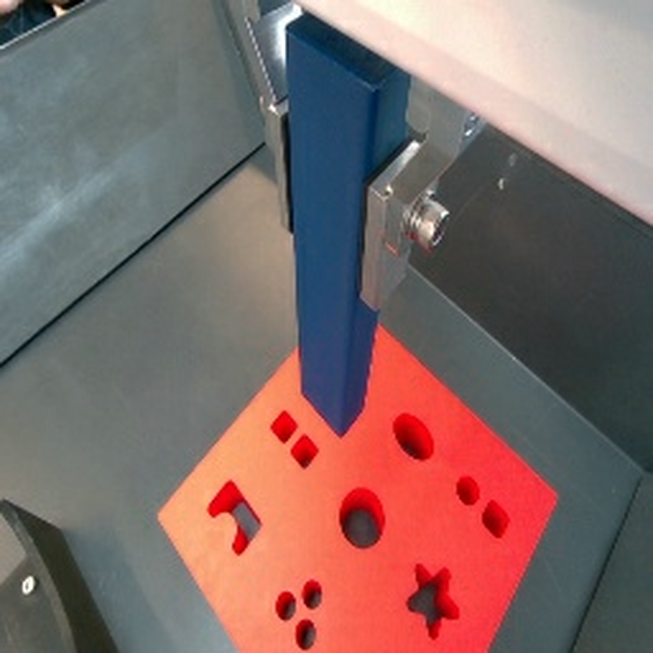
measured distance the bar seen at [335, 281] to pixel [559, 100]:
9.0 cm
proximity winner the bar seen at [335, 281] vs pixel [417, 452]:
the bar seen at [335, 281]
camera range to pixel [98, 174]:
47.6 cm
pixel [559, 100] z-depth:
6.2 cm
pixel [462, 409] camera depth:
34.6 cm
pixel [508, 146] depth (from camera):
35.1 cm
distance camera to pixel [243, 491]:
32.3 cm
